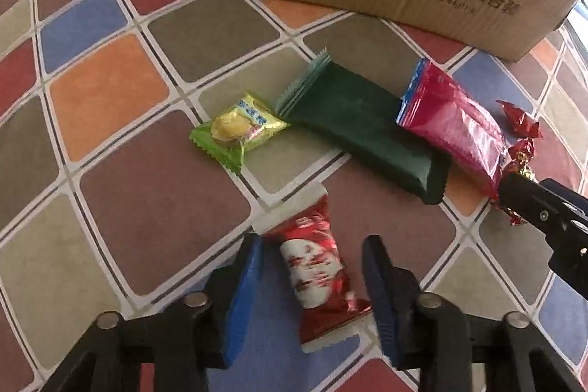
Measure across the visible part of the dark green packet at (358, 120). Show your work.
Physical size: about 9.1 cm
Endpoints: (296, 79), (446, 178)
Size in the image = sqrt((446 - 296)^2 + (178 - 79)^2) = 180 px
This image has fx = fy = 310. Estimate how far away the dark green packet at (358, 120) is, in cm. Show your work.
Depth = focal length * physical size / size in the image = 310 * 9.1 / 180 = 15.7 cm
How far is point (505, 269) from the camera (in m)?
0.143
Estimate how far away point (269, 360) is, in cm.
10.8
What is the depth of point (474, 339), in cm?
6.2
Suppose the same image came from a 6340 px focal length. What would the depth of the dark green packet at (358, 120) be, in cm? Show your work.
Depth = focal length * physical size / size in the image = 6340 * 9.1 / 180 = 320.5 cm
